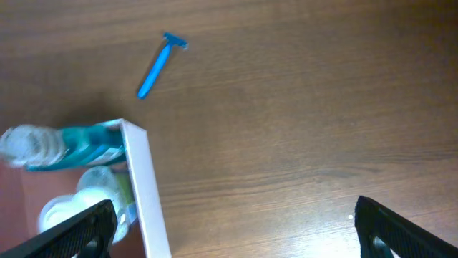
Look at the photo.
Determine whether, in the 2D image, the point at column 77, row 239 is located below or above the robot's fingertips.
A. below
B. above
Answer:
A. below
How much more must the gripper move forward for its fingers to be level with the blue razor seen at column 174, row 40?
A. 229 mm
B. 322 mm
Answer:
B. 322 mm
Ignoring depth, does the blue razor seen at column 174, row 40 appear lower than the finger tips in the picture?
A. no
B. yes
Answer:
A. no
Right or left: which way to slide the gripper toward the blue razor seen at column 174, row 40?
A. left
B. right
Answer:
A. left
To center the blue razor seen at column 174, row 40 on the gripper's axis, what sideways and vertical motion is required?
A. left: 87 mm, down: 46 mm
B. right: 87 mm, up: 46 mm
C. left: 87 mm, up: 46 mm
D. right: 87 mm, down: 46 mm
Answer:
C. left: 87 mm, up: 46 mm
